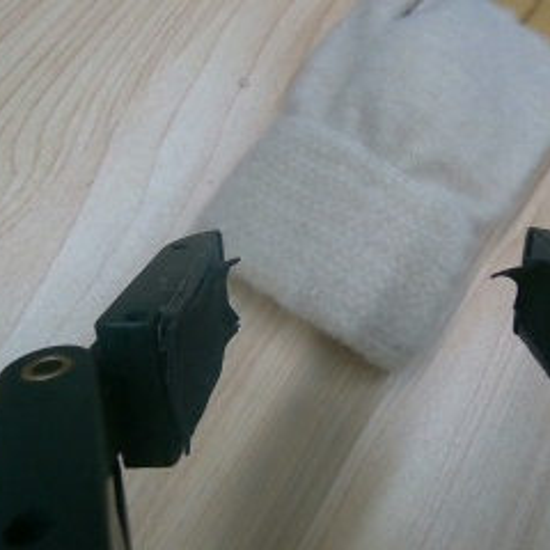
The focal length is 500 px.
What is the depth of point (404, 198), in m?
0.15
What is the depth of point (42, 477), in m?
0.05
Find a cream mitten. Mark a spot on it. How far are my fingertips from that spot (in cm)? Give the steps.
Where the fingertips would meet: at (363, 253), depth: about 10.8 cm
Cream mitten: at (393, 163), depth: about 14.9 cm
Ahead = object depth - fingertip depth = 14.9 - 10.8 = 4.1 cm
Right of the fingertips: about 1.1 cm
Down from the fingertips: about -2.9 cm
Straight-line distance = sqrt(ahead^2 + right^2 + down^2) = sqrt(4.1^2 + 1.1^2 + (-2.9)^2) = 5.1 cm
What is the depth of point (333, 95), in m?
0.16
